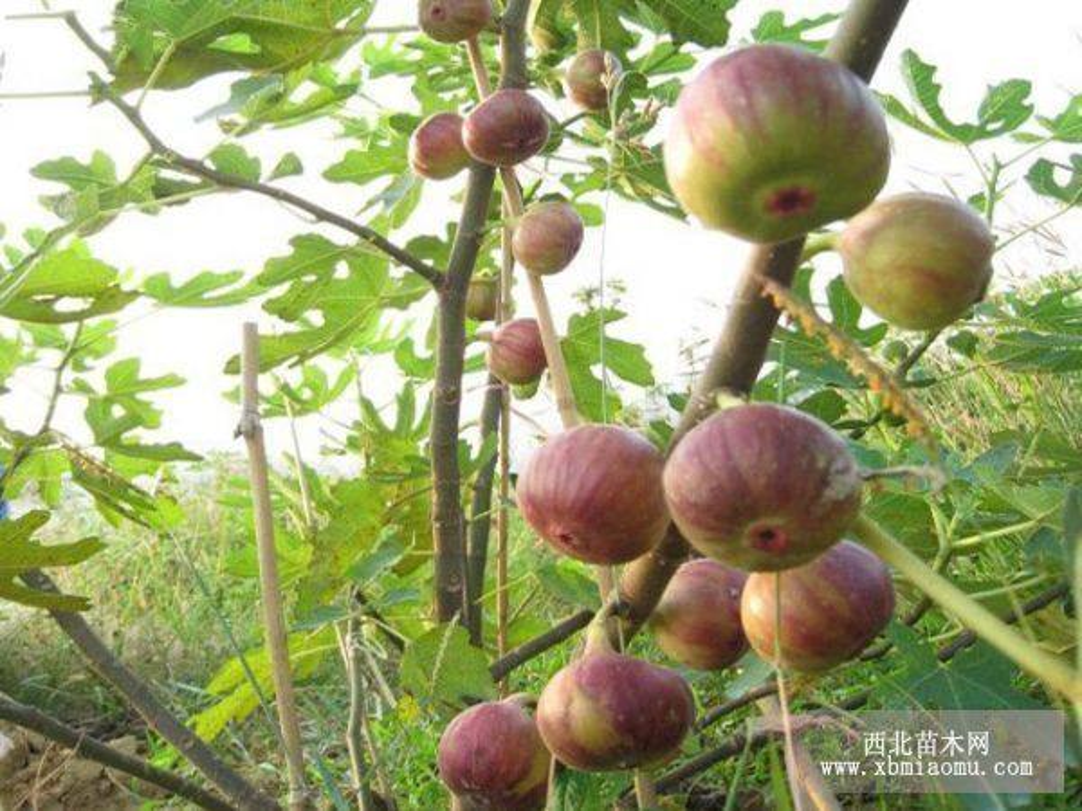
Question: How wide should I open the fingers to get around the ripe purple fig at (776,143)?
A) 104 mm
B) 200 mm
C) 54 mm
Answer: C

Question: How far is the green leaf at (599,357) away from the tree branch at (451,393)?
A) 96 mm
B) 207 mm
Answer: A

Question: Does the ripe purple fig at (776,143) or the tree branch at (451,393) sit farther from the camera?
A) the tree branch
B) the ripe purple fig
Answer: A

